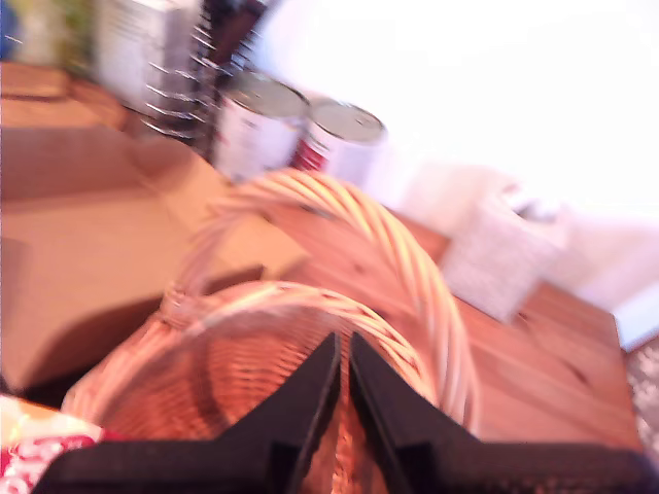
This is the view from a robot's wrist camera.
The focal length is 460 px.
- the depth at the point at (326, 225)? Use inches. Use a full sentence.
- The range from the camera to the point at (326, 225) is 23.8in.
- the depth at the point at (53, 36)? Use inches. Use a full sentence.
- The range from the camera to the point at (53, 36) is 23.1in.
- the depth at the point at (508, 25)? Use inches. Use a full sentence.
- The range from the camera to the point at (508, 25) is 20.1in.
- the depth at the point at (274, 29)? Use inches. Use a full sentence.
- The range from the camera to the point at (274, 29) is 23.7in.
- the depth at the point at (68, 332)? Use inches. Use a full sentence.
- The range from the camera to the point at (68, 332) is 10.6in.
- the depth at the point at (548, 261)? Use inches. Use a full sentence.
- The range from the camera to the point at (548, 261) is 19.5in.
